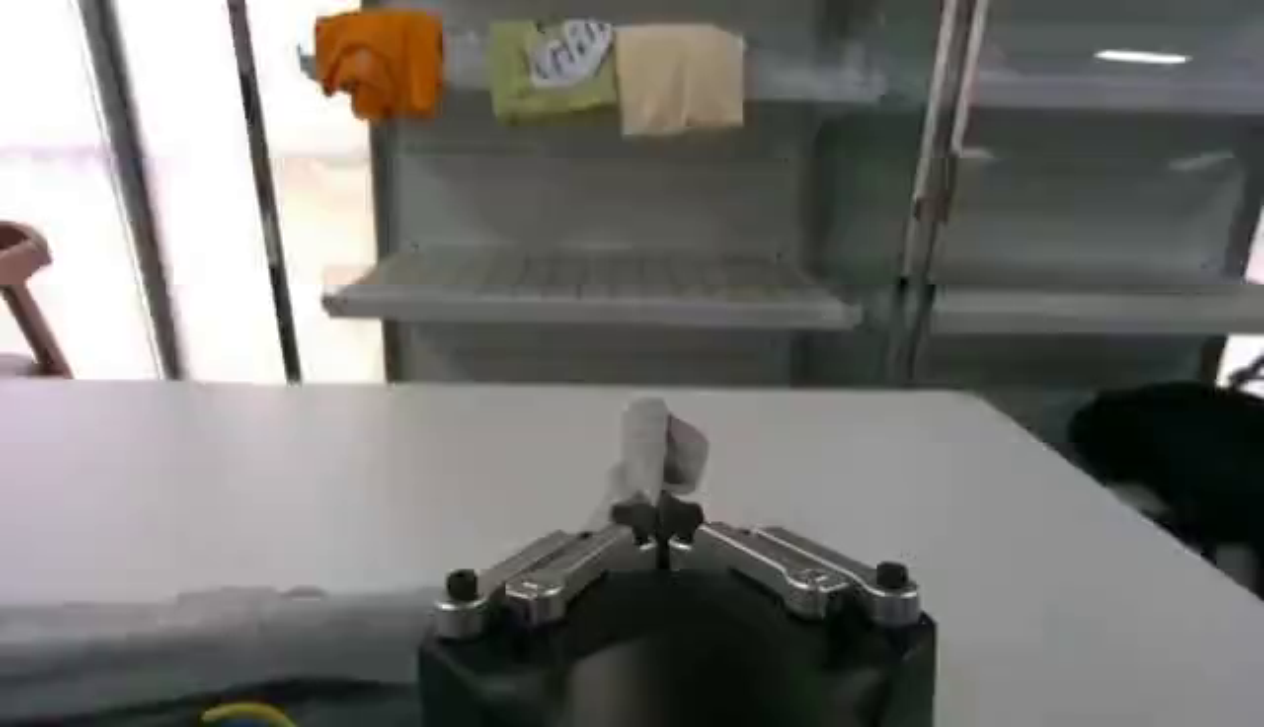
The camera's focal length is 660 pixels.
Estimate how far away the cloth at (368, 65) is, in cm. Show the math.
True span ≈ 18.5 cm
Endpoints: (316, 65), (441, 65)
Apparent span = 441 - 316 = 125 px
Depth = focal length · true span / apparent span = 660 · 18.5 / 125 = 97.7 cm
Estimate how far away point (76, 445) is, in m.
0.44
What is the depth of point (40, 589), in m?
0.31
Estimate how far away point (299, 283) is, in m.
1.67
